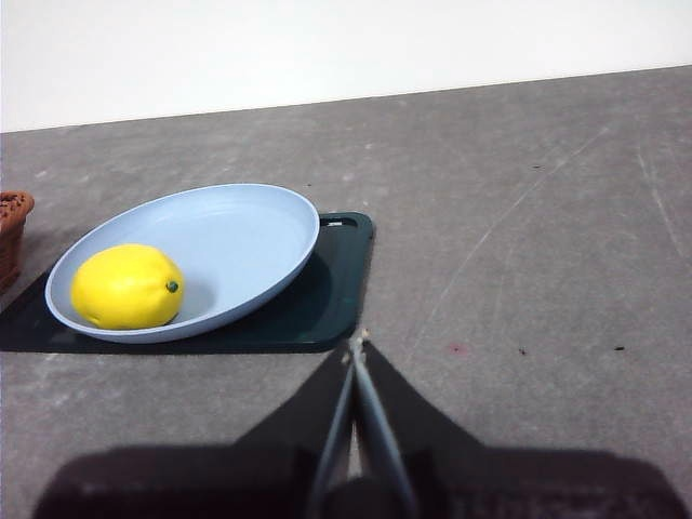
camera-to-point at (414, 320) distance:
31.6 cm
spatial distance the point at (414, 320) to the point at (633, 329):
12.7 cm
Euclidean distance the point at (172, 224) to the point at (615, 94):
54.2 cm
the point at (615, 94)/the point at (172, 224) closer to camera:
the point at (172, 224)
